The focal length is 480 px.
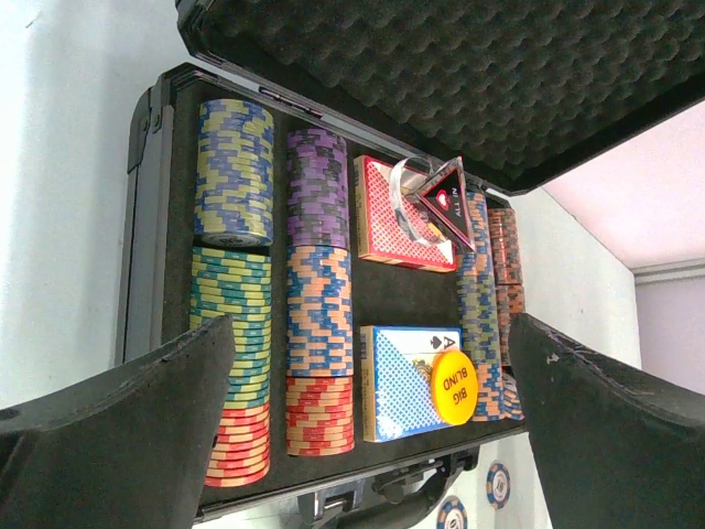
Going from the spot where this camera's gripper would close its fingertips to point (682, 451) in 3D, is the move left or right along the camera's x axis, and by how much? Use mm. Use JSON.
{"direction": "right", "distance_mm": 40}

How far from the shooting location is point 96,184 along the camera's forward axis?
242 mm

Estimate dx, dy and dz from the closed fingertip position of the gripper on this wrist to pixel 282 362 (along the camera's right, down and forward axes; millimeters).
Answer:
(-40, 29, 88)

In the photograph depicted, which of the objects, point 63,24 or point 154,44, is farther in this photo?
point 154,44

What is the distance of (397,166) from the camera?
30.8cm

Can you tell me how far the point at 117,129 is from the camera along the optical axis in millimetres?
254

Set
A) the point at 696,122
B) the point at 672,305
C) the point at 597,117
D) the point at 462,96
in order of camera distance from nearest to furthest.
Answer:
the point at 462,96
the point at 597,117
the point at 696,122
the point at 672,305

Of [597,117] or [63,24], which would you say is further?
[597,117]

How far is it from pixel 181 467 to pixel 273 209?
15.6 cm

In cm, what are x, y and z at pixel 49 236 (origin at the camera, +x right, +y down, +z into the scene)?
(-14.0, -1.3, 22.4)

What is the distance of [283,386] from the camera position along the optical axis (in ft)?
0.776

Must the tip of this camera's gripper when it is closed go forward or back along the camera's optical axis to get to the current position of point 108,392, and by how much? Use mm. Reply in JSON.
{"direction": "back", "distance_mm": 62}

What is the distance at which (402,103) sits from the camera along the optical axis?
12.45 inches

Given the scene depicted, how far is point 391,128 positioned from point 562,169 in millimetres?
182

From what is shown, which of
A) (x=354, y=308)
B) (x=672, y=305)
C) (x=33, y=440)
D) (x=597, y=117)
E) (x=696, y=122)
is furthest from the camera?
(x=672, y=305)

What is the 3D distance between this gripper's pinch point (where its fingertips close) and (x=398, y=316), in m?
0.156

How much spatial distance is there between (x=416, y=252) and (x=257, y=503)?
0.176 meters

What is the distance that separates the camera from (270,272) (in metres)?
0.231

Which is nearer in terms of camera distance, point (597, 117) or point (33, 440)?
point (33, 440)

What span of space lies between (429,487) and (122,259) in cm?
25.5

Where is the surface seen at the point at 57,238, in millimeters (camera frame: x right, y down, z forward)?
(-137, -12, 226)

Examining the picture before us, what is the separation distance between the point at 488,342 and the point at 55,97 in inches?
11.99

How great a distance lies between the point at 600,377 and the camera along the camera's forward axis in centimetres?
8.9

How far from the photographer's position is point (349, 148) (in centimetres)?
29.5

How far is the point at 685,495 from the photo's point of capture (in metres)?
0.062

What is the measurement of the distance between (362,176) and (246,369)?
14.2 cm

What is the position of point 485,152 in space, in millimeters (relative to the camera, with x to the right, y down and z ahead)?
(111, -93, 391)
